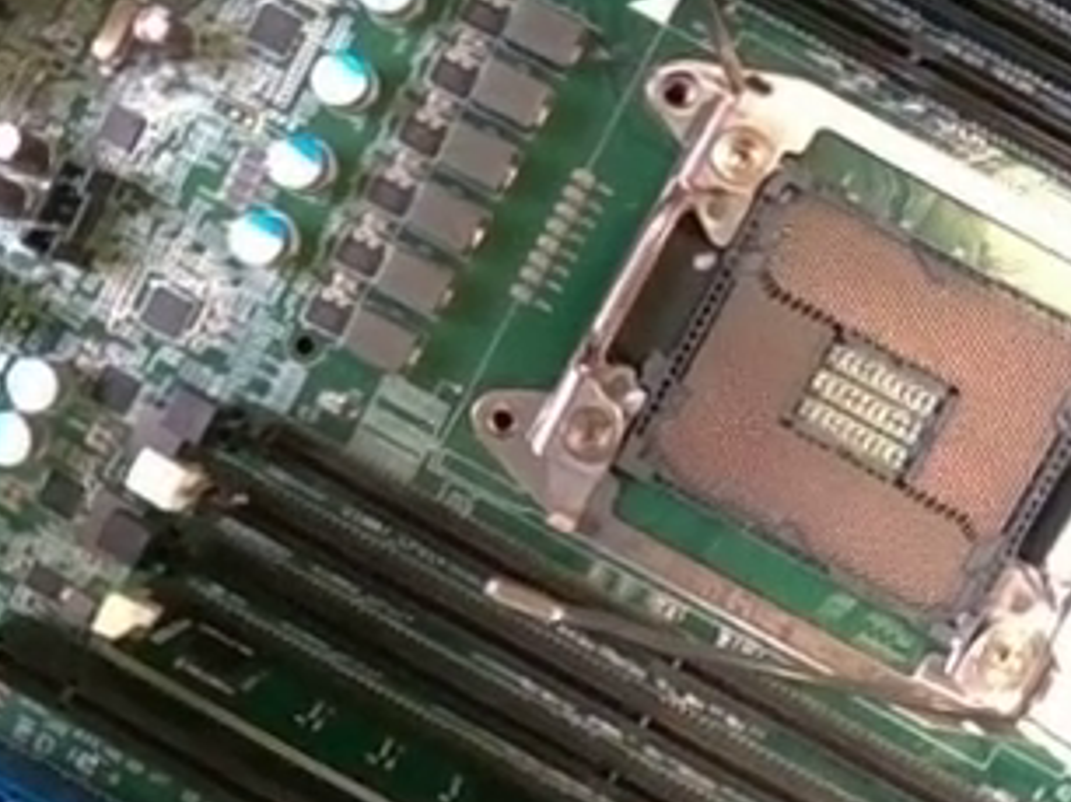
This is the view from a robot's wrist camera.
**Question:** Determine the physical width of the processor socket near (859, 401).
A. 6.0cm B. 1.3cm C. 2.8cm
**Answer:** A. 6.0cm

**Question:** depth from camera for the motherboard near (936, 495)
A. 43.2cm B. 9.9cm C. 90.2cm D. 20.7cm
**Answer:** D. 20.7cm

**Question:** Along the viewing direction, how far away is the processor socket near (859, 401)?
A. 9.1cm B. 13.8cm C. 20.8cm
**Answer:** C. 20.8cm

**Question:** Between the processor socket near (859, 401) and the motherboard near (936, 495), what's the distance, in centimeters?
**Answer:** 1.8cm

